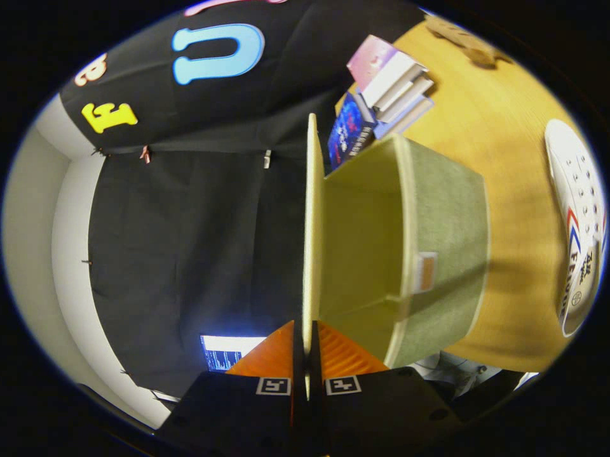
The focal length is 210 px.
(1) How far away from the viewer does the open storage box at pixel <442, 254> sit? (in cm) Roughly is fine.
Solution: 16
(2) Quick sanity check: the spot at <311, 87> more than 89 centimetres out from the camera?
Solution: No
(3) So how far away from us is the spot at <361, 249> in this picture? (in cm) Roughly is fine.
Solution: 36
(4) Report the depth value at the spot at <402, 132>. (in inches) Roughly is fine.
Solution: 14
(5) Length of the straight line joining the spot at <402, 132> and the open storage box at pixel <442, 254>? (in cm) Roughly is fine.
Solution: 34
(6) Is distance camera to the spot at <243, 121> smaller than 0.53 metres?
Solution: No
